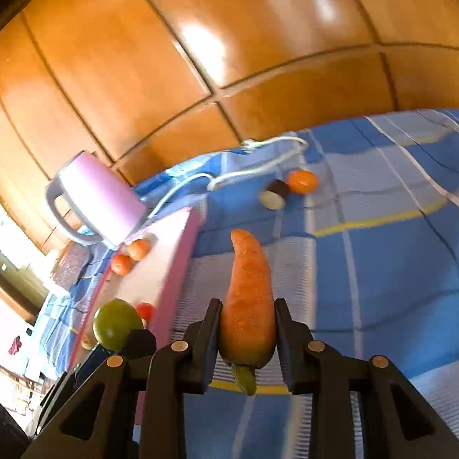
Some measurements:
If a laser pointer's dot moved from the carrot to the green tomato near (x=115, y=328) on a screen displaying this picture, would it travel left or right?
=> Left.
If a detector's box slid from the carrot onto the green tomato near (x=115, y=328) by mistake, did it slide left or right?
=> Left.
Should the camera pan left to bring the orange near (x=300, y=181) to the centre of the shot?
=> No.
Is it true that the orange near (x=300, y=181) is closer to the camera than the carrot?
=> No.
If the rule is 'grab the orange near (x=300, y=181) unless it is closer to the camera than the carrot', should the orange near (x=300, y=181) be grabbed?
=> Yes.
